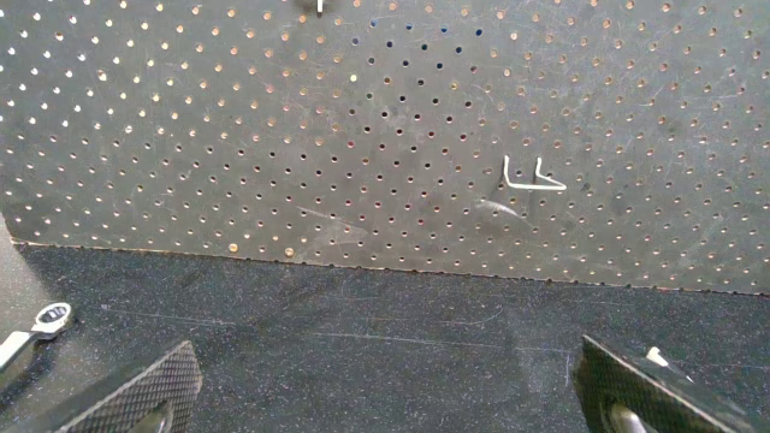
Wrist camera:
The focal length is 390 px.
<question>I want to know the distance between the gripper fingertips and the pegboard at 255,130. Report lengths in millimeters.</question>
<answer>~260 millimeters</answer>
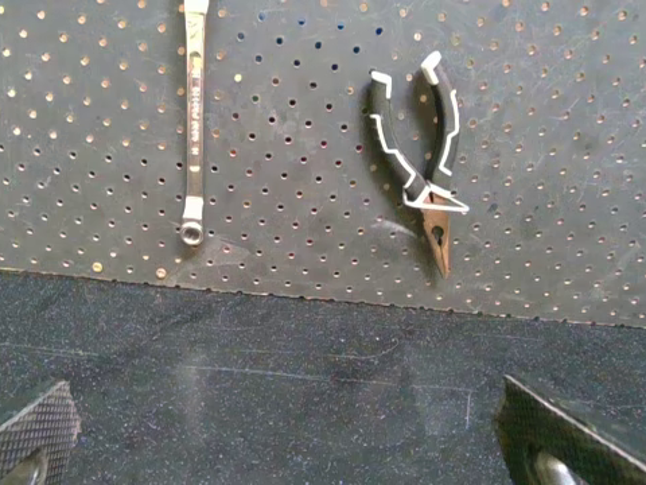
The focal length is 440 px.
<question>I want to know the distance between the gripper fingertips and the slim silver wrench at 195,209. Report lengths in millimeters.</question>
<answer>~242 millimeters</answer>
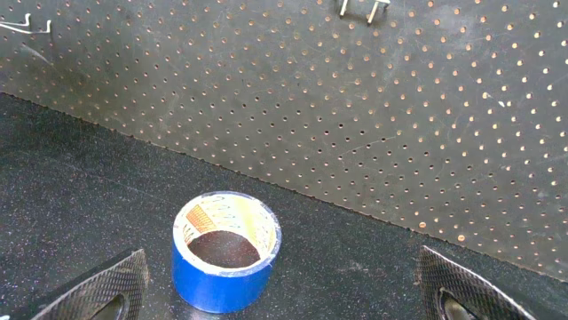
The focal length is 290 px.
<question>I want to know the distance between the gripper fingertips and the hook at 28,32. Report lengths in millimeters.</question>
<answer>~447 millimeters</answer>
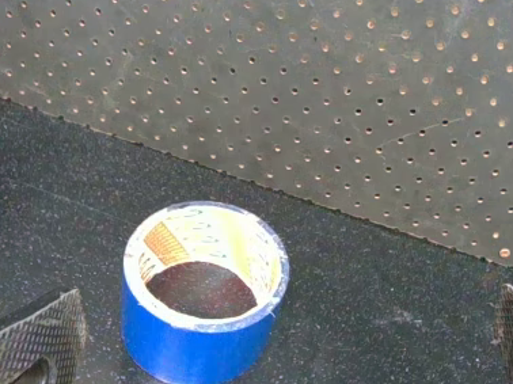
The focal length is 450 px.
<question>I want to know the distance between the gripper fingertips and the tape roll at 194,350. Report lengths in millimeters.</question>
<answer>~138 millimeters</answer>
